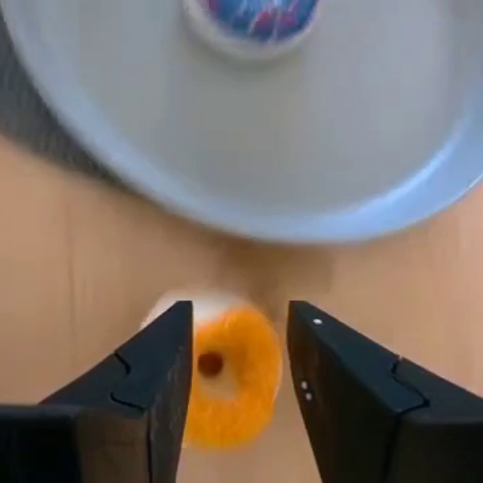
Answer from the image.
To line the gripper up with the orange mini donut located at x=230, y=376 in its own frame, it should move 2 millimetres right and 26 millimetres down.
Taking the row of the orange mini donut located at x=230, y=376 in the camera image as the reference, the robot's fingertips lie above it.
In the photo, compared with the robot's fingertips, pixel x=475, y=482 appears lower.
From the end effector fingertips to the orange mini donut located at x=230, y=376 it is 29 millimetres.
